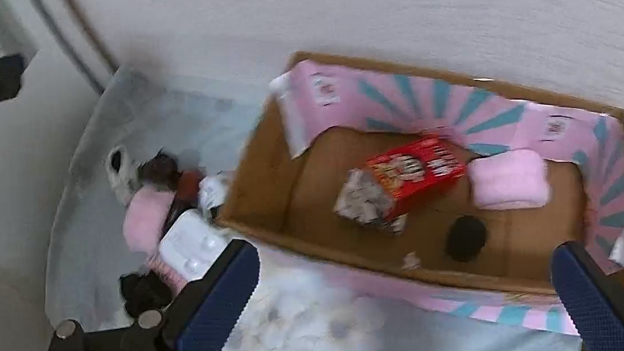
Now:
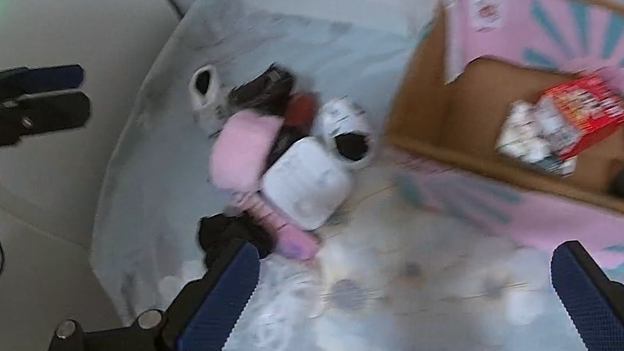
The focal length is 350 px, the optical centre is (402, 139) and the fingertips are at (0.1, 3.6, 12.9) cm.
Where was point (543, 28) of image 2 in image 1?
[375, 100]
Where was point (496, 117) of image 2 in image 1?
[338, 182]
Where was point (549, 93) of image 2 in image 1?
[369, 163]
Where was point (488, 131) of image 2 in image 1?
[331, 196]
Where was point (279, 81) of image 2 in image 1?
[167, 163]
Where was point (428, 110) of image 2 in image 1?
[266, 190]
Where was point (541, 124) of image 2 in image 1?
[367, 191]
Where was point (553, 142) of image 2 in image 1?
[378, 206]
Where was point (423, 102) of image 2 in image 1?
[259, 185]
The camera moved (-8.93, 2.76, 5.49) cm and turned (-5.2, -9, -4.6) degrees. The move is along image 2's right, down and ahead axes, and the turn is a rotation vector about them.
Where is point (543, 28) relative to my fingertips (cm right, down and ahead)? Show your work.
Same point in image 1: (375, 100)
Lens distortion: too large to triangulate
Estimated depth: about 26.8 cm
Right of the camera: about 11.9 cm
Down from the camera: about -9.3 cm
Offset = (right, down, depth) - fingertips = (11.9, -9.3, 26.8) - (0.1, 3.6, 12.9) = (11.8, -12.9, 13.9) cm
Is that point where the fingertips would close? no
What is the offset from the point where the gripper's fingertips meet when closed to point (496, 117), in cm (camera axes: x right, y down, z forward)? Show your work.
Same point in image 1: (338, 182)
Lens distortion: small
Without the rotation = (338, 182) rotated by (5.2, 9, 4.6) degrees = (392, 147)
Disparity in x = 392 - 496 = -104 px
Pixels from centre = 392 - 402 = -10 px
Depth = (focal length * move right - pixels from centre * move ahead) / disparity = (350 * (-8.93) - (-10) * 5.49) / (-104) = (-3125.5 - (-54.9)) / (-104) = -3070.6 / (-104) = 29.5 cm
Right of the camera: about 8.1 cm
Down from the camera: about -1.9 cm
Offset = (right, down, depth) - fingertips = (8.1, -1.9, 29.5) - (0.1, 3.6, 12.9) = (8.0, -5.5, 16.6) cm
Is that point where the fingertips would close? no
